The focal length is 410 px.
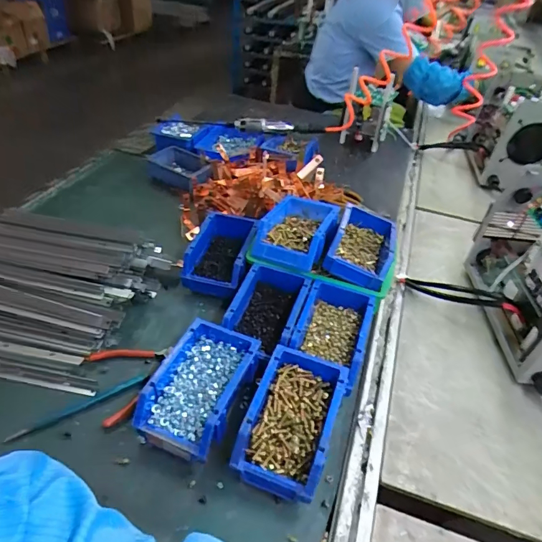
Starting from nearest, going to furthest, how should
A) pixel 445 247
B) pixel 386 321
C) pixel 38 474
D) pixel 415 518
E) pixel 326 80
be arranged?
pixel 38 474
pixel 415 518
pixel 386 321
pixel 445 247
pixel 326 80

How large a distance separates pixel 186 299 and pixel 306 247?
224mm

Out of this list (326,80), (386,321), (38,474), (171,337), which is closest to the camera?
(38,474)

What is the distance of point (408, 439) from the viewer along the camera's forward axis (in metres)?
0.555

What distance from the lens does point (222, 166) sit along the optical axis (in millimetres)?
970

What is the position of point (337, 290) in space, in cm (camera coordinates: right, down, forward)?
(10.7, 3.0, 64.7)

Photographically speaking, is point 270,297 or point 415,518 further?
point 270,297

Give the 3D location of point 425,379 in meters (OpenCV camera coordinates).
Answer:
(0.239, 0.168, 0.630)

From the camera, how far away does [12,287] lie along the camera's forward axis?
2.031ft

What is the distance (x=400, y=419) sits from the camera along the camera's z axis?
22.67 inches

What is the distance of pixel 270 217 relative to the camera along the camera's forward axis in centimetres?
69.3

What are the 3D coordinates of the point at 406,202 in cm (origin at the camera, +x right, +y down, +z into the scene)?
(34.5, -17.5, 103.3)

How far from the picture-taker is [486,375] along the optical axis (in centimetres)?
64.0

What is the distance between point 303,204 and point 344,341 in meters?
0.274

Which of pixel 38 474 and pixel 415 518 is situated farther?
pixel 415 518

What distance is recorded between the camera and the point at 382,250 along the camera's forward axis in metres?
0.710

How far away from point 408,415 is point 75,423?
1.479 feet

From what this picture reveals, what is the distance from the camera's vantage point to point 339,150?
4.065ft

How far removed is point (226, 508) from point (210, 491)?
0.027 meters

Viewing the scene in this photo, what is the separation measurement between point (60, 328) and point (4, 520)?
380mm

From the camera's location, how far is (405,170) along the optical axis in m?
1.123

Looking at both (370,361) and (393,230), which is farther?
(393,230)

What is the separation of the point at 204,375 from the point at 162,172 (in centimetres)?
61.6
